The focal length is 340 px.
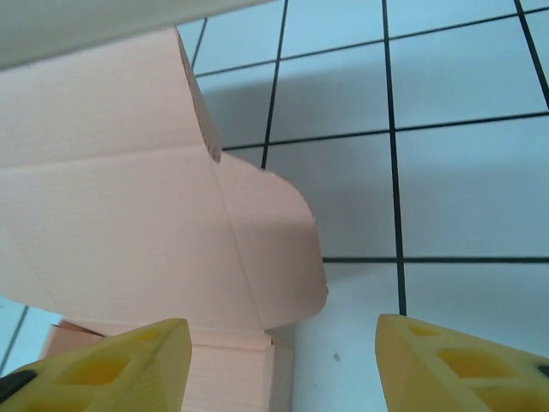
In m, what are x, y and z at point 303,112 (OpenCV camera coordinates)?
(0.025, -0.083, 0.287)

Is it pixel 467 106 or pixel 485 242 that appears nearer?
pixel 485 242

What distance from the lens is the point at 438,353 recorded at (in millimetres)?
69

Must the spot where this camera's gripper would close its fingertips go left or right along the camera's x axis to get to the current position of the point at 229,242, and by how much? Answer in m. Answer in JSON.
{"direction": "left", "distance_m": 0.021}

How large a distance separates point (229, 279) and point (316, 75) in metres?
0.218

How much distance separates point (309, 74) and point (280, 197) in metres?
0.218

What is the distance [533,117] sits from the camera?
0.222 m

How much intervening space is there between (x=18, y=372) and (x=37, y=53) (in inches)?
24.09

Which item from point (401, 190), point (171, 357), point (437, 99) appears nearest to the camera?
point (171, 357)

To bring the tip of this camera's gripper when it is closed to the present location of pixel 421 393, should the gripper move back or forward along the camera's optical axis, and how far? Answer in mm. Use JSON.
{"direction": "back", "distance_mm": 28}

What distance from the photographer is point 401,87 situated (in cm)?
26.7

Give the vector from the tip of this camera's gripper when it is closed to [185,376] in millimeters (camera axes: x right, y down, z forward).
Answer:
(-26, 10, -3)

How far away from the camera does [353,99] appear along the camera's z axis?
0.906 ft

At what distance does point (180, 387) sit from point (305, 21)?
35.1 cm

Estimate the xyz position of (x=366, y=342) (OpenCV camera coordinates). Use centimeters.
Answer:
(5.3, 7.6, 19.4)

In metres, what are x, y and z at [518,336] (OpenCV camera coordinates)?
(0.126, 0.066, 0.173)

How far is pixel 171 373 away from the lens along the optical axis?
8.0 centimetres

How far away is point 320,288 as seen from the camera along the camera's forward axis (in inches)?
5.75

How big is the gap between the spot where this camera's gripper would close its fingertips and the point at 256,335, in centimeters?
10.2

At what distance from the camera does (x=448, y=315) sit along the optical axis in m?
0.187

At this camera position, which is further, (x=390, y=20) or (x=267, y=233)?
(x=390, y=20)

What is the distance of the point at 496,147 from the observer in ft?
0.726

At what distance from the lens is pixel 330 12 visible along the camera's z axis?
1.096ft

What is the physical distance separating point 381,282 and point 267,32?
0.282 metres

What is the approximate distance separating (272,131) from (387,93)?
9.7 centimetres

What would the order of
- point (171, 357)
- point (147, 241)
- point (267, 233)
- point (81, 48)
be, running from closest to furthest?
1. point (171, 357)
2. point (267, 233)
3. point (147, 241)
4. point (81, 48)

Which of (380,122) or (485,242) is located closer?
(485,242)
